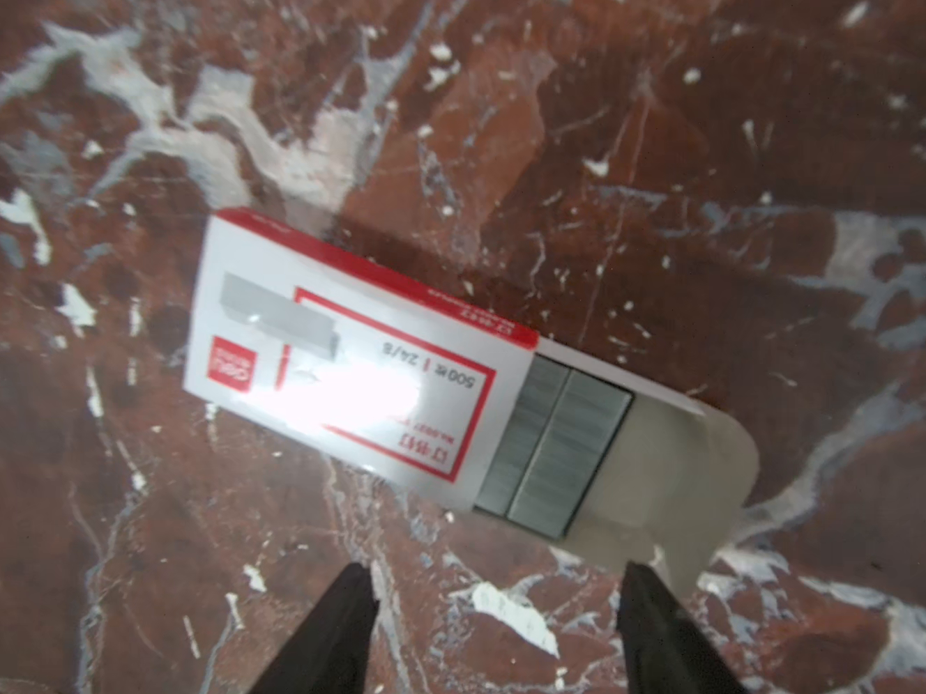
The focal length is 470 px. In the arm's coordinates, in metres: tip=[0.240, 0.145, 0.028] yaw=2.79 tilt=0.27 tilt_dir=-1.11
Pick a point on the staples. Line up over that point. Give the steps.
Staples: pixel (551, 447)
Where the gripper would land: (503, 514)
Offset right in the image ≈ 0.011 m
Offset up in the image ≈ 0.022 m
Image right, in the arm's axes = (cos(yaw), sin(yaw)) = (cos(2.79), sin(2.79)) = (-0.939, 0.344)
Image up, in the arm's axes = (-sin(yaw), cos(yaw)) = (-0.344, -0.939)
Move = offset right * image right + offset up * image up = 0.011 * (-0.939, 0.344) + 0.022 * (-0.344, -0.939) = (-0.018, -0.017) m
Target = tip + move = (0.240, 0.145) + (-0.018, -0.017) = (0.222, 0.128) m
Length of the move = sqrt((-0.018)^2 + (-0.017)^2) = 0.025 m
Lined up already (within 0.02 m)? 0.025 >= 0.02, so no
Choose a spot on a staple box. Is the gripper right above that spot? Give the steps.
Staple box: pixel (346, 360)
Where the gripper would land: (503, 514)
Offset right in the image ≈ -0.031 m
Offset up in the image ≈ 0.040 m
Image right, in the arm's axes = (cos(yaw), sin(yaw)) = (cos(2.79), sin(2.79)) = (-0.939, 0.344)
Image up, in the arm's axes = (-sin(yaw), cos(yaw)) = (-0.344, -0.939)
Move = offset right * image right + offset up * image up = -0.031 * (-0.939, 0.344) + 0.040 * (-0.344, -0.939) = (0.015, -0.048) m
Target = tip + move = (0.240, 0.145) + (0.015, -0.048) = (0.255, 0.097) m
Length of the move = sqrt(0.015^2 + (-0.048)^2) = 0.050 m
Lined up (within 0.02 m)? 0.050 >= 0.02, so no
